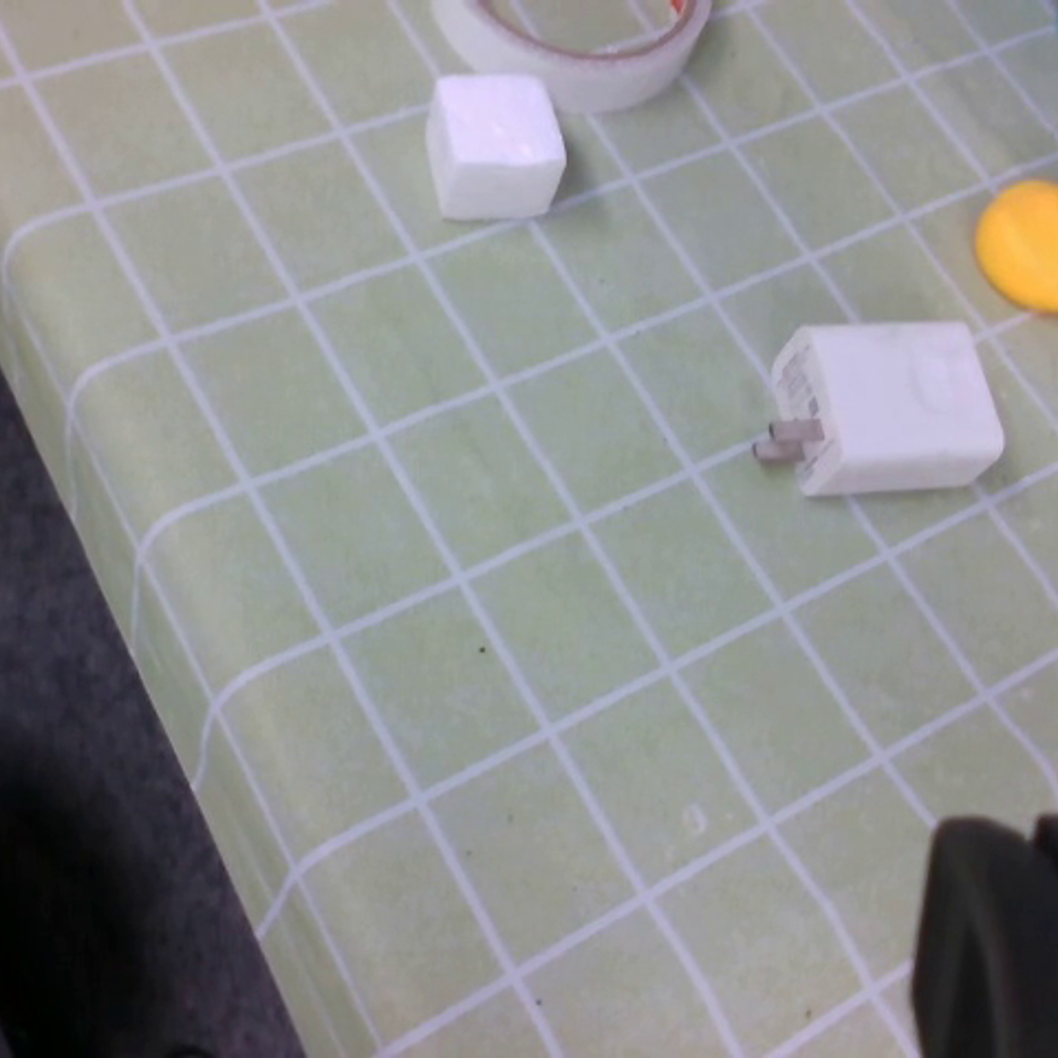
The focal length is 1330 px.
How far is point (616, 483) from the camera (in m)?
0.37
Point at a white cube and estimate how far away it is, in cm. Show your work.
Location: (497, 146)
Edges: (495, 76), (495, 219)
Apparent size = 219 - 76 = 143 px
Actual size ~ 4.0 cm
Depth = focal length * actual size / apparent size = 1330 * 4.0 / 143 = 37.2 cm
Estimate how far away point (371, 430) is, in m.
0.36
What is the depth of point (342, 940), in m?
0.31
